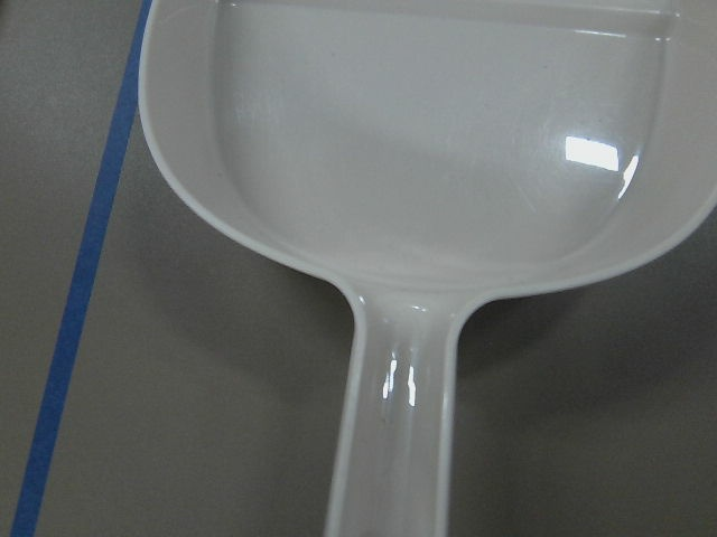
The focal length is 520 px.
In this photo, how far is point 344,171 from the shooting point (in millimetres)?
228

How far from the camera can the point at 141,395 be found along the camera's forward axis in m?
0.218

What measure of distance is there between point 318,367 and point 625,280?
0.132 metres

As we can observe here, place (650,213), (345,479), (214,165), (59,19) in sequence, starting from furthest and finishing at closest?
(59,19) → (214,165) → (650,213) → (345,479)

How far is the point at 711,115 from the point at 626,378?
108mm

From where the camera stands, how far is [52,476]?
0.214 m

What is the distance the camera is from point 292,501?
0.207m

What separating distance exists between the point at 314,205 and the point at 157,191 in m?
0.072

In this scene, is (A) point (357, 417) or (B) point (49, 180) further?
(B) point (49, 180)

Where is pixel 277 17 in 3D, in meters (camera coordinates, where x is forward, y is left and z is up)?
(0.244, 0.038, 0.119)

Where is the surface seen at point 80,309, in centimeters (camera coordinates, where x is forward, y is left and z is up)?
(22.6, 12.1, -1.6)

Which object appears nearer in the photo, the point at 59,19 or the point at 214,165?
the point at 214,165

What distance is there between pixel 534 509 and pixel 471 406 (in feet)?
0.148

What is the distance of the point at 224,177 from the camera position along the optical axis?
225mm

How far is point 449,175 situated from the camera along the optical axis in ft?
0.740

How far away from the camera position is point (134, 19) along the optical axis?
0.251 m

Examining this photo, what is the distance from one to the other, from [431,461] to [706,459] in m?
0.117

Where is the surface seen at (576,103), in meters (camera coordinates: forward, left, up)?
(0.229, -0.095, 0.074)

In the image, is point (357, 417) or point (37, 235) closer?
point (357, 417)

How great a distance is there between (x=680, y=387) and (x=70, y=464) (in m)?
0.249

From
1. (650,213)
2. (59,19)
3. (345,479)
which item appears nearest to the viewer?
(345,479)

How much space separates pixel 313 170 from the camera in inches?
9.02

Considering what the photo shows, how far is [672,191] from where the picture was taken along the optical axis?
197mm
